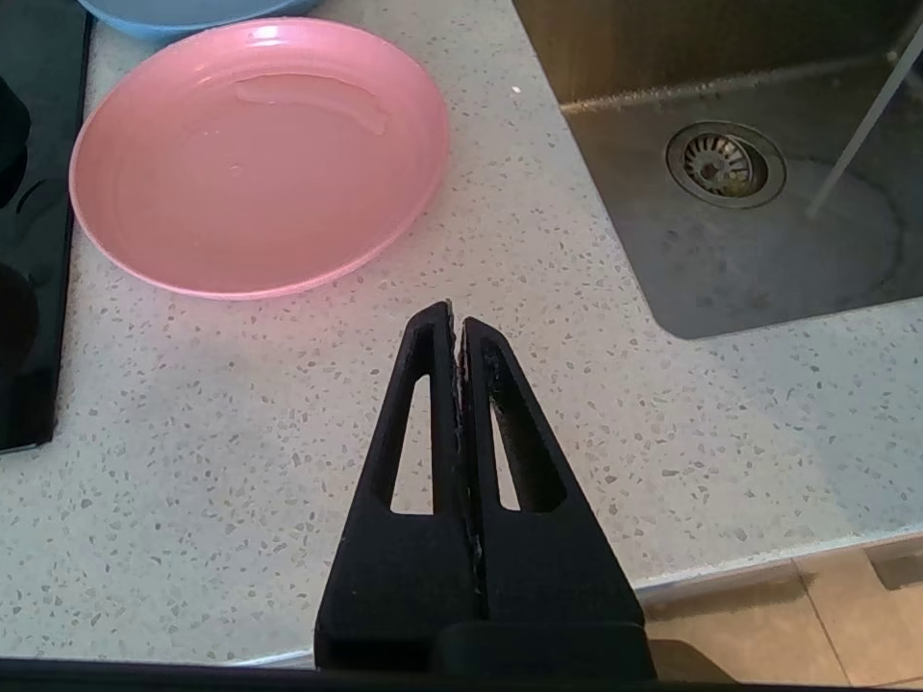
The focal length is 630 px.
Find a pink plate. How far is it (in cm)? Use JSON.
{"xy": [261, 150], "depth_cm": 36.3}
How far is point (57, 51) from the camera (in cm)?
41.9
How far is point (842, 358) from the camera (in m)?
0.281
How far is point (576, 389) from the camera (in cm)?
28.3
